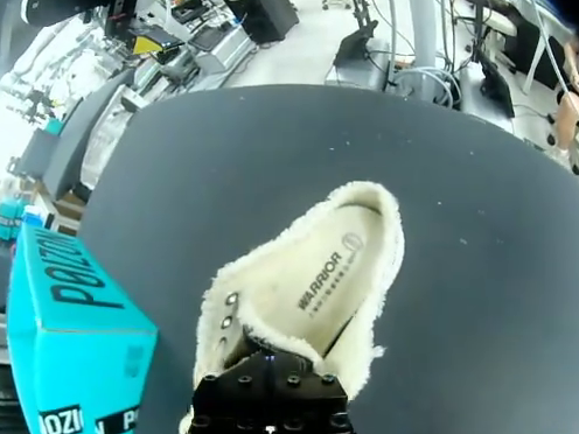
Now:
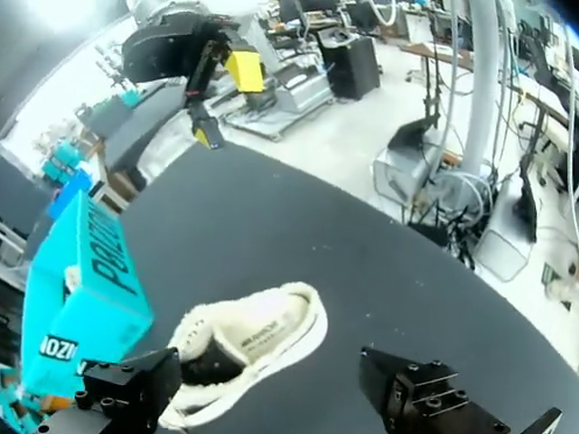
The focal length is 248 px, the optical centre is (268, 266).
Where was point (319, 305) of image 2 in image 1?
[393, 202]
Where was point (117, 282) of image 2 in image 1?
[93, 303]
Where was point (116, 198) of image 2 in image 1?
[69, 223]
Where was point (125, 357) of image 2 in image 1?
[145, 391]
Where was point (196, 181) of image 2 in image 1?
[147, 150]
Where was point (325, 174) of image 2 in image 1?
hidden
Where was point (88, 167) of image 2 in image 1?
[34, 208]
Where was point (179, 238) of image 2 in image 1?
[149, 217]
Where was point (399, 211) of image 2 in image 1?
hidden
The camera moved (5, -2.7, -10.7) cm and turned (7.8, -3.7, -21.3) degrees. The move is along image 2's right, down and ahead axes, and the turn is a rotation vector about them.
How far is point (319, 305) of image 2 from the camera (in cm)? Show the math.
In image 1: (393, 202)
Lens distortion: too large to triangulate
Depth by eye ≈ 25.4 cm
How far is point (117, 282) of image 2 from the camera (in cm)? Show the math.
In image 1: (93, 303)
Lens distortion: too large to triangulate
Depth by eye ≈ 35.8 cm
